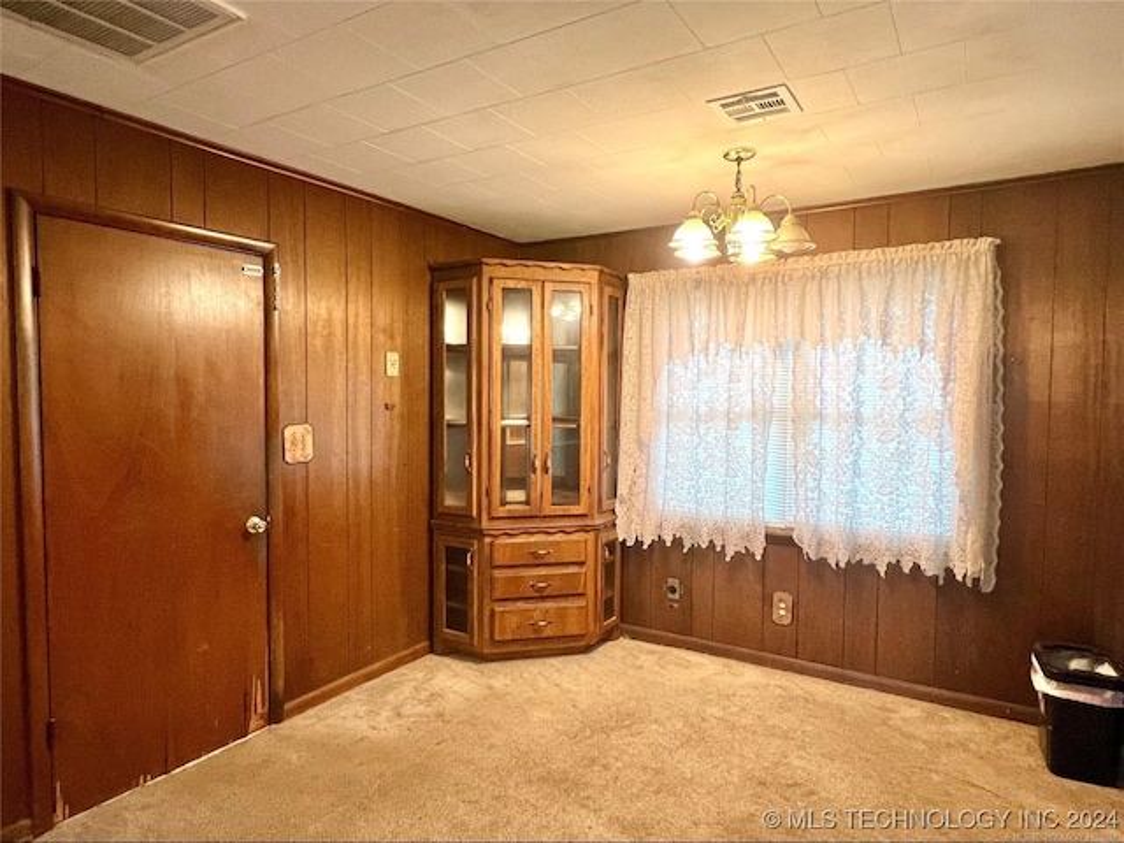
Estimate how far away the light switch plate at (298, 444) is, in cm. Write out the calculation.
Endpoints: (297, 423), (297, 465)
Physical span ≈ 18.3 cm
Apparent span = 465 − 423 = 42 px
Focal length ≈ 670 px
Depth = focal length × physical span / apparent span = 670 × 18.3 / 42 = 291.9 cm
